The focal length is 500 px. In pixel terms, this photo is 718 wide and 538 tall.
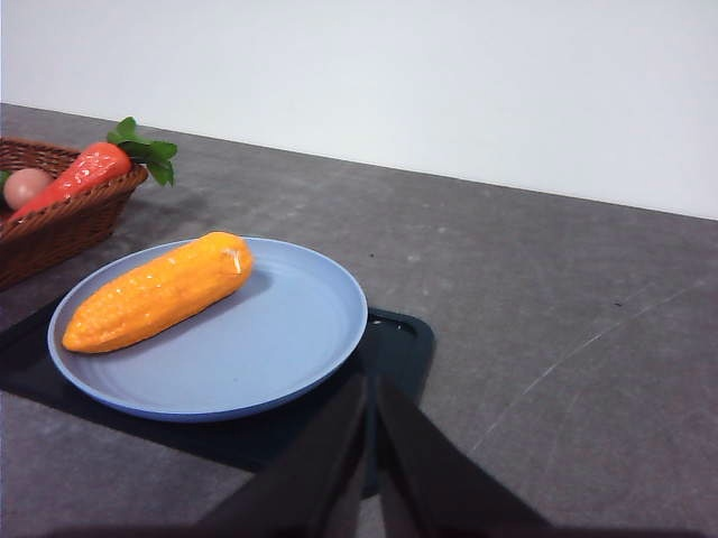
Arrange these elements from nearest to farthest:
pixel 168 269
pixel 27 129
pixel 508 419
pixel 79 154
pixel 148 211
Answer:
pixel 508 419
pixel 168 269
pixel 79 154
pixel 148 211
pixel 27 129

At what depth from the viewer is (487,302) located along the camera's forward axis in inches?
16.81

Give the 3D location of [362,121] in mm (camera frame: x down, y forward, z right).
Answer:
(-207, 715, -7)

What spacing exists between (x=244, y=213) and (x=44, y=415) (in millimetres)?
305

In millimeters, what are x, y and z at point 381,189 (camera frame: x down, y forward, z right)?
(-100, 651, 18)

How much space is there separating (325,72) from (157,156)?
0.322 m

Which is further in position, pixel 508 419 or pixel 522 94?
pixel 522 94

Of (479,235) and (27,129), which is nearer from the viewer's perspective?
(479,235)

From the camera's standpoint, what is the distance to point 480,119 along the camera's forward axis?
0.671 meters

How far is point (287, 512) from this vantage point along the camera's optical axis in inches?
2.69

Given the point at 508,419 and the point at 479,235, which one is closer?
the point at 508,419

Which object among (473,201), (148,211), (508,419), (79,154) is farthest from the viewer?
(473,201)

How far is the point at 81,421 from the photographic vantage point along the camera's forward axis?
28.0 centimetres

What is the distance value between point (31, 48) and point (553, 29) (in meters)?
0.795

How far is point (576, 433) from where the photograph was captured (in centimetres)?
30.2

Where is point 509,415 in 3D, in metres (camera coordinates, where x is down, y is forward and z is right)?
(0.091, 0.311, 0.087)

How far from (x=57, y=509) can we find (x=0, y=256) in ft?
0.661

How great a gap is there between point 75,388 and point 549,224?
49.7 centimetres

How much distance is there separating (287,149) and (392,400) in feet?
2.313

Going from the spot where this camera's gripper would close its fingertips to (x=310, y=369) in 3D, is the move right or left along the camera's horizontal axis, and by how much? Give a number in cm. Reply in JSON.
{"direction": "left", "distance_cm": 3.8}

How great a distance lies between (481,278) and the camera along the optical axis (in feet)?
1.518

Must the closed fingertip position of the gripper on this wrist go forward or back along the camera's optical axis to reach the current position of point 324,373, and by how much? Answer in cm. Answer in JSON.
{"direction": "forward", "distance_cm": 16.9}

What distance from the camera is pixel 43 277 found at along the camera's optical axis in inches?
15.90

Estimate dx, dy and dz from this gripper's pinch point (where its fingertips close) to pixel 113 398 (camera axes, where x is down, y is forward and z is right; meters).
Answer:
(0.037, 0.136, -0.131)

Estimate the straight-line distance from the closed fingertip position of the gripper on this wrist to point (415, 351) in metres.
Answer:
0.234

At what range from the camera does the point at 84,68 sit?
0.804 meters

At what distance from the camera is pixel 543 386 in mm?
337
